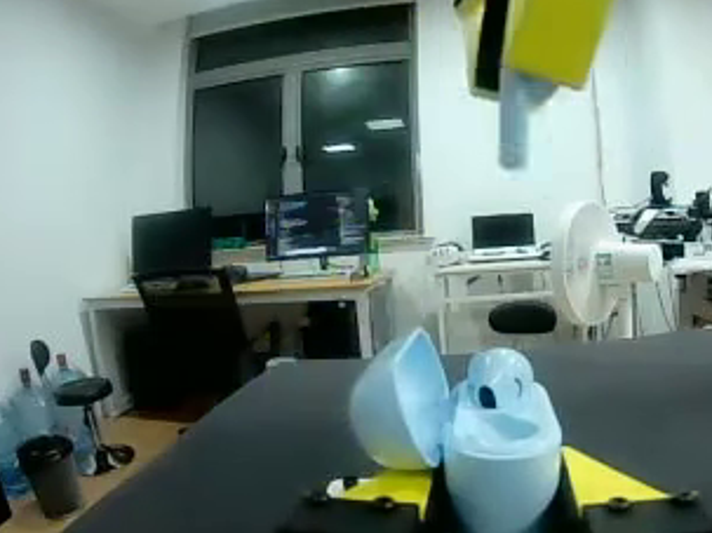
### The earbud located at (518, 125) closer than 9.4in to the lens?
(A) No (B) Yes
B

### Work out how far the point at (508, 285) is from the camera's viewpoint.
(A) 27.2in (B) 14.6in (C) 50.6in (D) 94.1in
D

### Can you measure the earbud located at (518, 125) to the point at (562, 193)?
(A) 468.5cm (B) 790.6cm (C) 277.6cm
C

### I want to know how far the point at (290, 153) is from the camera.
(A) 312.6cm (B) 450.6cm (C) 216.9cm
A

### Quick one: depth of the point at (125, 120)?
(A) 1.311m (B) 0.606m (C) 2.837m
C

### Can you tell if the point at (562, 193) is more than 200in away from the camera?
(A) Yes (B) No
B

